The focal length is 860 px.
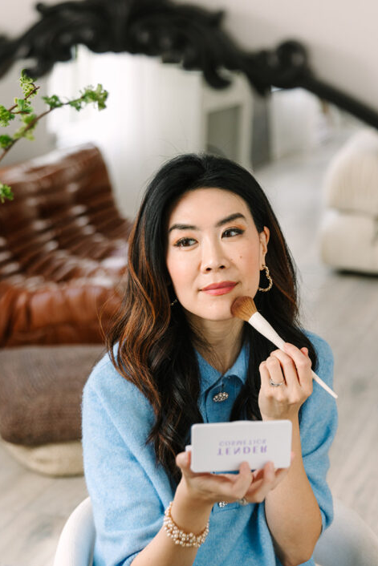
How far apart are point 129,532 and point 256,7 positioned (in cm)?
110

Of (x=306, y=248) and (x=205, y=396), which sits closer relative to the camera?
(x=205, y=396)

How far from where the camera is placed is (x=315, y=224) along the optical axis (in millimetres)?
5942

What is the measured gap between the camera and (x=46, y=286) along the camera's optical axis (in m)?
3.44

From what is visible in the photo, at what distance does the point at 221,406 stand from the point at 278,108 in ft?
24.2

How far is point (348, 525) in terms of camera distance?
1.32 m

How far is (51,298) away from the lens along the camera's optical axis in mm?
3366

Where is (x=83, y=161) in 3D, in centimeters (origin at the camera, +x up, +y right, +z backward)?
(62, -54, -445)

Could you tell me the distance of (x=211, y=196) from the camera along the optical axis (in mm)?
1195

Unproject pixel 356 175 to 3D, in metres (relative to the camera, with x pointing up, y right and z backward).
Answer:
(0.54, 0.84, -4.38)

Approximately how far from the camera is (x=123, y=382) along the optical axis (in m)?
1.19

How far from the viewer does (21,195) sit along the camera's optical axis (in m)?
3.88

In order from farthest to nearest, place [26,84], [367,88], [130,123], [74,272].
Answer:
[130,123], [74,272], [367,88], [26,84]

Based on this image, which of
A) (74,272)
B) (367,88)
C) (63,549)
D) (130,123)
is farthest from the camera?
(130,123)

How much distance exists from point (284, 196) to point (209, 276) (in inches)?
230

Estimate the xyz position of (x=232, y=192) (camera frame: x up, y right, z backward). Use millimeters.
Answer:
(127, 60, -1210)

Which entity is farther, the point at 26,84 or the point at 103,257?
the point at 103,257

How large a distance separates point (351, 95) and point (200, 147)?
4491 millimetres

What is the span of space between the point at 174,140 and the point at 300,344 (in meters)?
4.48

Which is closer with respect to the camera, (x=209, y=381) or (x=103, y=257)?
(x=209, y=381)

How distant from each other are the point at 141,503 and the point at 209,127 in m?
5.83

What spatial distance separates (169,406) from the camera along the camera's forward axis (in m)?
1.20

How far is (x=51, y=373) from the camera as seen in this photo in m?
2.74
